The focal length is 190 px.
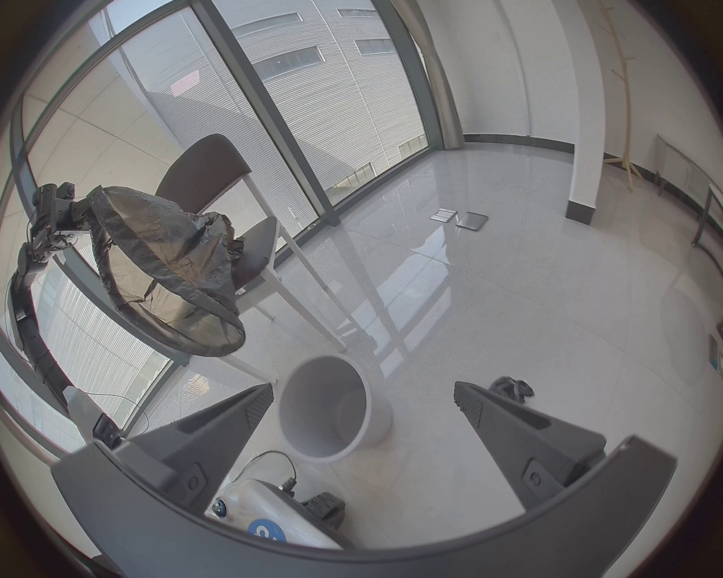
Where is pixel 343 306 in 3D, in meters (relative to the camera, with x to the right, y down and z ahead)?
(-0.073, 0.073, 0.831)

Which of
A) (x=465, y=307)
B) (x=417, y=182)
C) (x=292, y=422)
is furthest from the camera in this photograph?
(x=417, y=182)

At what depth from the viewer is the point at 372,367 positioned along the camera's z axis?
608 mm

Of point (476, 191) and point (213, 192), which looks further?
point (476, 191)

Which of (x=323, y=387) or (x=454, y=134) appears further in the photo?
(x=454, y=134)

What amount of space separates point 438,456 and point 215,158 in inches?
42.76

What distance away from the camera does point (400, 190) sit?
1356 millimetres

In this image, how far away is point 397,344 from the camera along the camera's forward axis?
626mm

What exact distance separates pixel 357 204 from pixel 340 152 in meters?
0.44

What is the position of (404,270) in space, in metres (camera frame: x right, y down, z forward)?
(0.191, -0.082, 0.828)

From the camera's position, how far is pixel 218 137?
440 millimetres

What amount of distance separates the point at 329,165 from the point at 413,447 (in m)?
1.65

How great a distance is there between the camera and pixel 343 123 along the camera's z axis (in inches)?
47.46

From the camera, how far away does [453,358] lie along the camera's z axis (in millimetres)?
524

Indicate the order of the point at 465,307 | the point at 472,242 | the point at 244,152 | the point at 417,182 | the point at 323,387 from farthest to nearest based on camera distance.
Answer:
the point at 417,182 > the point at 244,152 > the point at 472,242 > the point at 465,307 > the point at 323,387

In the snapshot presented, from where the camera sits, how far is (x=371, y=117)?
1.30m

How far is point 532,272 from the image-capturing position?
0.57 m

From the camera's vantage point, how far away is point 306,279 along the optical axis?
1.07m

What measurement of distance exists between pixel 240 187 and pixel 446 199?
1.29 m

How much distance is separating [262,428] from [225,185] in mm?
886

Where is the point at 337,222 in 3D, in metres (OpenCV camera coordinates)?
(-0.171, -0.481, 1.355)

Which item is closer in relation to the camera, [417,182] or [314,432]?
[314,432]

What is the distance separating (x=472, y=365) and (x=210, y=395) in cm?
119.0
